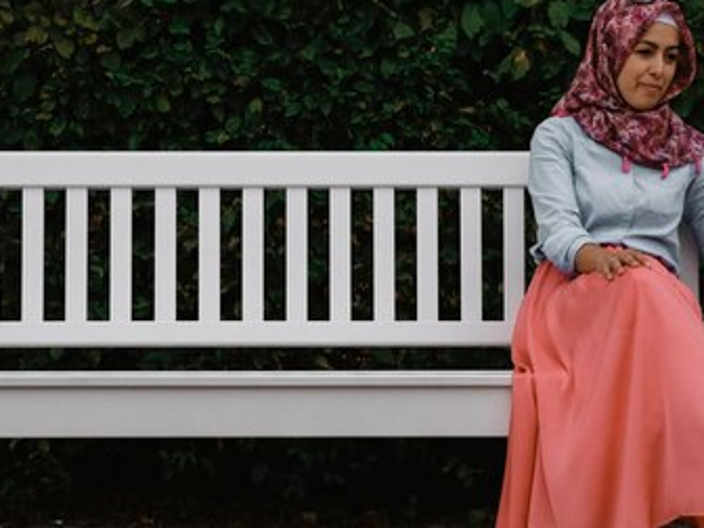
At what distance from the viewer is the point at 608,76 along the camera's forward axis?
3.70 metres

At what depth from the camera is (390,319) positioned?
4.00 m

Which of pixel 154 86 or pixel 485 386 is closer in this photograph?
pixel 485 386

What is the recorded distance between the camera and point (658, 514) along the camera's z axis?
126 inches

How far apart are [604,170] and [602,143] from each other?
7 centimetres

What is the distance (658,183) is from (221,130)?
1.26 m

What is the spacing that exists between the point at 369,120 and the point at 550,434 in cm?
127

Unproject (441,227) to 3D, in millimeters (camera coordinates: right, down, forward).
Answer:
(260, -107, 4506)

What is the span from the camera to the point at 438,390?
134 inches

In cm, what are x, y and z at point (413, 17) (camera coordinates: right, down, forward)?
(17, -69, 433)

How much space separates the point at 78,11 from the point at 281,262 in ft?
2.96

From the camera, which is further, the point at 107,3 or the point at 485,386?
the point at 107,3

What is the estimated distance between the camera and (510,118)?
4.31 m

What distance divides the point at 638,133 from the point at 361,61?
3.07ft

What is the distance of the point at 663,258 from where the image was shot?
3715 millimetres

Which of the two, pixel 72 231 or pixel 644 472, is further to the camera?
pixel 72 231

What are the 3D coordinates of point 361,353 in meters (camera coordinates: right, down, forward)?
(0.03, 0.26, 4.44)

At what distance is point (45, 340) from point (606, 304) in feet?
4.77

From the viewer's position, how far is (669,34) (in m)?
3.65

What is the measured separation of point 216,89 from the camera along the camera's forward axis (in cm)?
427

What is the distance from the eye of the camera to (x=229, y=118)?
430cm
